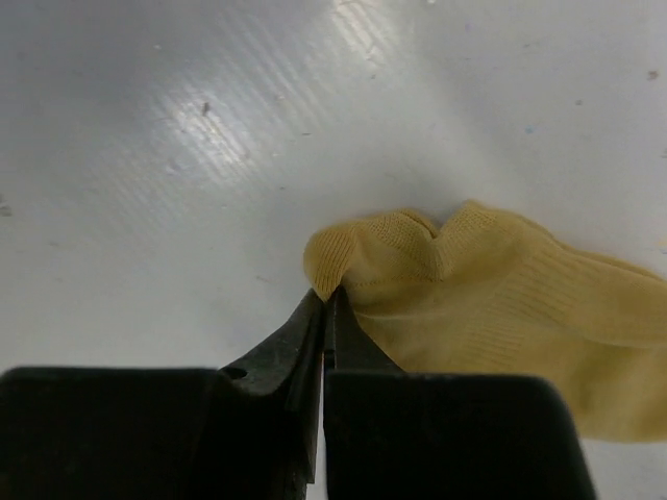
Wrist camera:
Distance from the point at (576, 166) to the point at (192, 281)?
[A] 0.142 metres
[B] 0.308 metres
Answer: A
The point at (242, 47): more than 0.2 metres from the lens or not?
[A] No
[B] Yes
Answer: A
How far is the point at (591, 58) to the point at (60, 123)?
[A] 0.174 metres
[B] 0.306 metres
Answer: A
